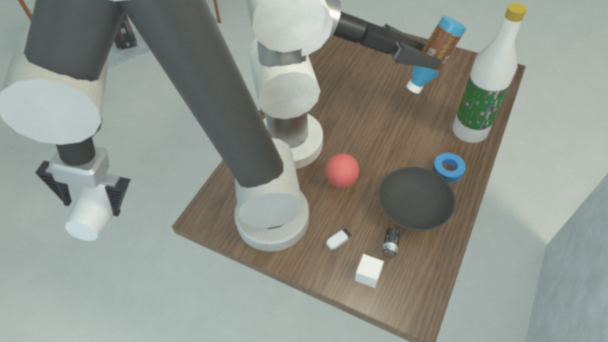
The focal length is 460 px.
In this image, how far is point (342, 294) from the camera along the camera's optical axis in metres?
0.79

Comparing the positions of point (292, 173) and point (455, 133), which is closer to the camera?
point (292, 173)

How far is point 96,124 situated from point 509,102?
2.880 feet

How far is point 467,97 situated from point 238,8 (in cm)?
188.3

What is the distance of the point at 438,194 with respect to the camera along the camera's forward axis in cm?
89.1

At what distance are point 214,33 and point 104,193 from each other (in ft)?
1.25

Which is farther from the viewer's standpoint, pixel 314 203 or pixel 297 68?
pixel 314 203

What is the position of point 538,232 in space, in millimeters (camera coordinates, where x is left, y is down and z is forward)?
(-844, 222, 1633)

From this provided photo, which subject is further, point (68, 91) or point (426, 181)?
point (426, 181)

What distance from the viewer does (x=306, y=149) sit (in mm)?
941

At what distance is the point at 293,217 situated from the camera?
77.9cm

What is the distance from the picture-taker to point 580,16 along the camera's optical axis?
2.37 meters

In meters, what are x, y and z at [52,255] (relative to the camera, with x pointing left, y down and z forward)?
(0.900, 0.302, 1.648)

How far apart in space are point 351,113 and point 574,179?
3.928 ft

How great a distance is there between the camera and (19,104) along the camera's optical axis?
52.1cm

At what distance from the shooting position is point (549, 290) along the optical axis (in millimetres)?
1361

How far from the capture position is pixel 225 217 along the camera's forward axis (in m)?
0.89

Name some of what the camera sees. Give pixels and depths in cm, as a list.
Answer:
- bottle (437, 50): 85.3 cm
- bowl (416, 199): 89.6 cm
- battery (390, 243): 81.6 cm
